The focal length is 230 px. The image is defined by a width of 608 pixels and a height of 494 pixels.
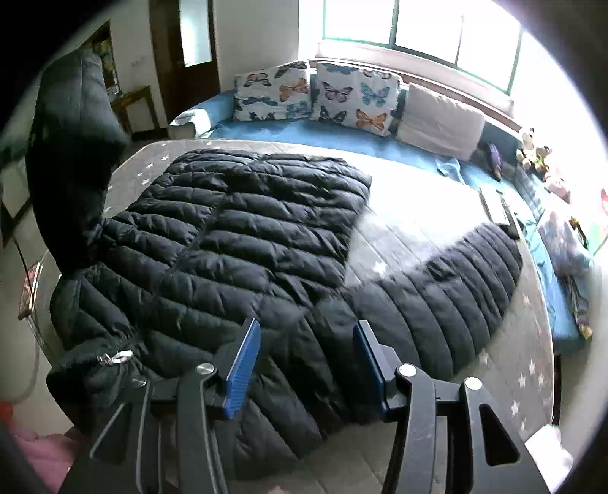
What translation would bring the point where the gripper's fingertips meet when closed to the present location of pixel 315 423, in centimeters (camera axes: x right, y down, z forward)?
(0.9, 11.4, 5.4)

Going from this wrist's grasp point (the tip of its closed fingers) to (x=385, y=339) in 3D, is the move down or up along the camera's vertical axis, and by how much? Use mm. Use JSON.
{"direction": "down", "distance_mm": 42}

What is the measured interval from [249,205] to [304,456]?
1.123 ft

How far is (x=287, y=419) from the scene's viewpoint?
180 mm

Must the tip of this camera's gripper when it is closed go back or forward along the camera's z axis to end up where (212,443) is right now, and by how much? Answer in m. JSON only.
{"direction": "back", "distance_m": 0.083}

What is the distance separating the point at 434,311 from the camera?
23.6cm

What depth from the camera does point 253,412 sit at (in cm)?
17.8

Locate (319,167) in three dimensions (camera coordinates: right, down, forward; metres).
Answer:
(0.028, -0.180, 0.414)

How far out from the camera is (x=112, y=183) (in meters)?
0.48

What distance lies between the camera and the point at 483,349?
232 mm

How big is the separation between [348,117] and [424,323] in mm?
1696

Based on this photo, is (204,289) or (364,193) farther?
(364,193)

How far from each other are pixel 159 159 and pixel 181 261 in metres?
0.47

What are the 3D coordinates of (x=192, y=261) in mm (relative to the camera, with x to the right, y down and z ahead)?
(-152, -2, 291)

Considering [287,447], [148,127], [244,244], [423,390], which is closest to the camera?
[423,390]

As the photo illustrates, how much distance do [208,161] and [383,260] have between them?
1.307ft

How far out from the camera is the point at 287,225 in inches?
12.98

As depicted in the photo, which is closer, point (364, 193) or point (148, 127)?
point (364, 193)

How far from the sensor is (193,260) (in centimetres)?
29.2

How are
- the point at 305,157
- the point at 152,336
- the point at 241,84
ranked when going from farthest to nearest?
the point at 241,84 → the point at 305,157 → the point at 152,336

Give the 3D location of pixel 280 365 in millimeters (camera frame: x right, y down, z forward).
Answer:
(-23, 98, 208)

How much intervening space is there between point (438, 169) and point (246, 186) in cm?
136.7

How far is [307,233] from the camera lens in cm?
32.1

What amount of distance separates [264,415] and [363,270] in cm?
22.3

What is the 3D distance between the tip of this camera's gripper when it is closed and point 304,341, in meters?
0.10

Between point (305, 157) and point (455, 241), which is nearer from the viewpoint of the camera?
point (455, 241)

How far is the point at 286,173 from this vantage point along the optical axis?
391 mm
